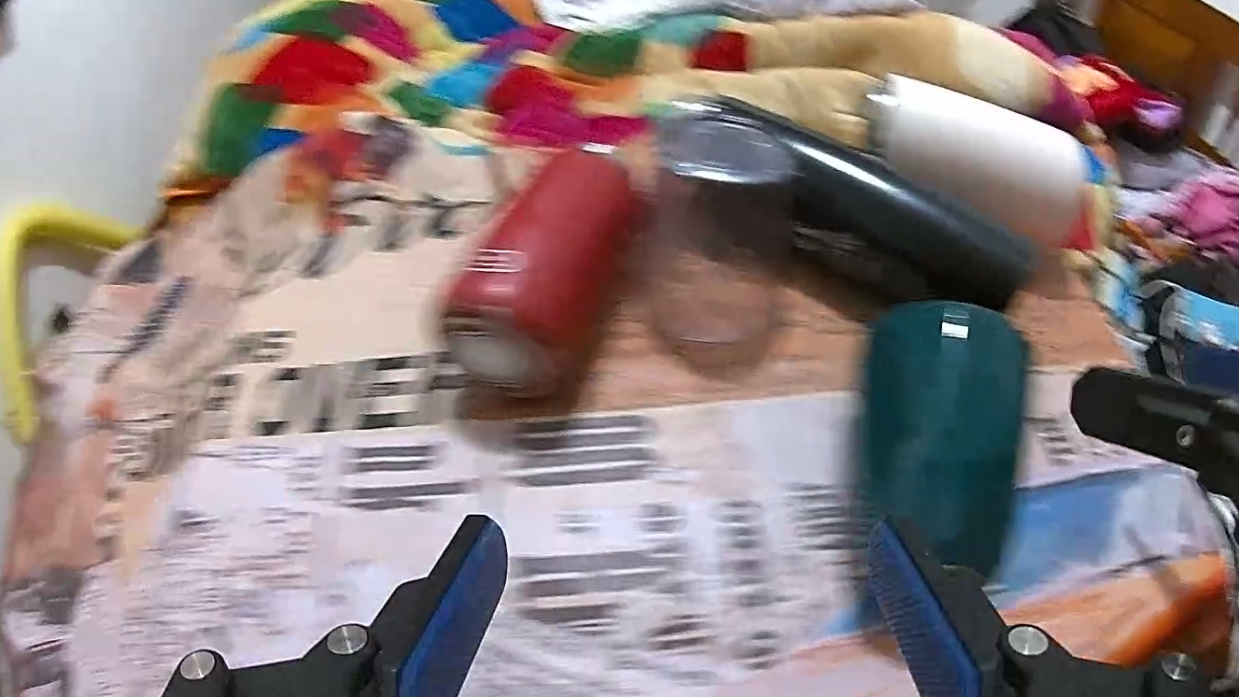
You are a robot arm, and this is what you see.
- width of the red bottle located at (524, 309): 2.3 inches.
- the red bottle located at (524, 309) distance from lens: 7.6 inches.
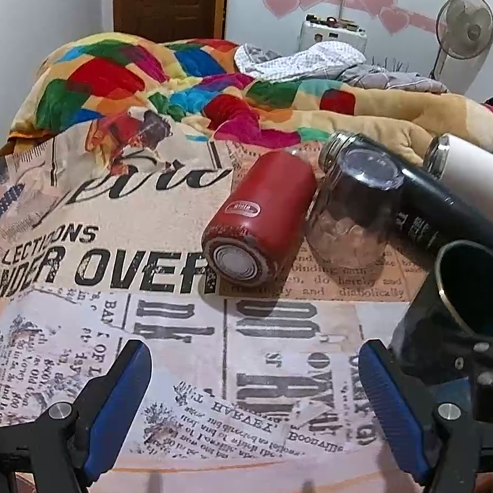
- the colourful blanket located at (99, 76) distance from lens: 21.9 inches.
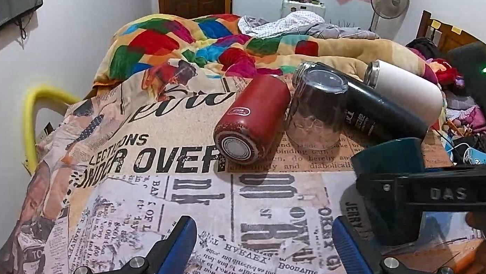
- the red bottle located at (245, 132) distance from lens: 7.7 inches.
